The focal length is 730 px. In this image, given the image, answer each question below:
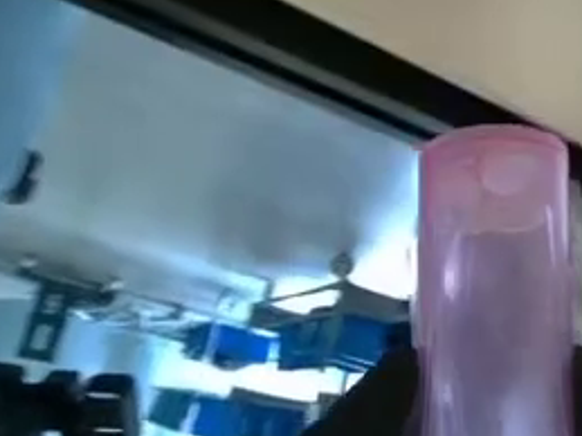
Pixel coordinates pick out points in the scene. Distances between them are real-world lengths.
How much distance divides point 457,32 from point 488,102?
0.026 metres

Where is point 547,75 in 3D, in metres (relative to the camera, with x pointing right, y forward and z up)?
(0.052, 0.140, 0.029)

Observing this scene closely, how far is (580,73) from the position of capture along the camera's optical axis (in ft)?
0.445

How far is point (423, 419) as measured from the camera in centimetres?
8.3

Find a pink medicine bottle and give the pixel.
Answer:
(495, 362)

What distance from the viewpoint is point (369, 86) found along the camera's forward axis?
0.509 feet

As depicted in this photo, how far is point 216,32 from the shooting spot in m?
0.151

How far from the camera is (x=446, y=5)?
13.0 cm

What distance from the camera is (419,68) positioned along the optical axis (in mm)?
155

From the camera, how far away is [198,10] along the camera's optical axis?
146mm

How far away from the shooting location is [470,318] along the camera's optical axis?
0.095 metres

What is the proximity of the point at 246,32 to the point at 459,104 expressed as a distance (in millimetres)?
48

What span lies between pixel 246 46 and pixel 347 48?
0.067 ft

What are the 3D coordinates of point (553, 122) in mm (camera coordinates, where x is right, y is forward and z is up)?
(60, 157, 22)
